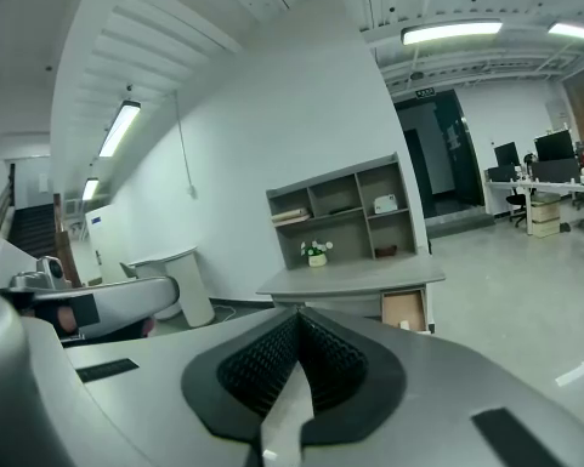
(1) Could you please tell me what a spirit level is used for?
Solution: A spirit level is used to check whether a surface is perfectly horizontal or vertical.
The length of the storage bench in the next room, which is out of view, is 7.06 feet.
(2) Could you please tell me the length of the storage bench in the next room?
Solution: 7.06 feet
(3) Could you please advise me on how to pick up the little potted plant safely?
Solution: Grip it gently by the pot and keep it upright, so the flowers and leaves aren't crushed.
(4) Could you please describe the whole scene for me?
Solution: This is an indoor room with white walls, a pale floor and bright ceiling lights, seen past a gripper in the foreground. A grey desk with shelves stands against the wall in the middle, with a dark doorway and a workstation with monitors to the right. On the left there is a staircase further back.
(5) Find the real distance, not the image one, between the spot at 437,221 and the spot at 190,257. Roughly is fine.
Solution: Roughly 3.9 m in a straight line.
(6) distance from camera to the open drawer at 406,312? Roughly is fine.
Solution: 0.7 m or so.
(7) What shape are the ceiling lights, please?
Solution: They are long, narrow rectangles.
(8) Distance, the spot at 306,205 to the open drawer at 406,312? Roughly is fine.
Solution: Best guess: 0.9 m.
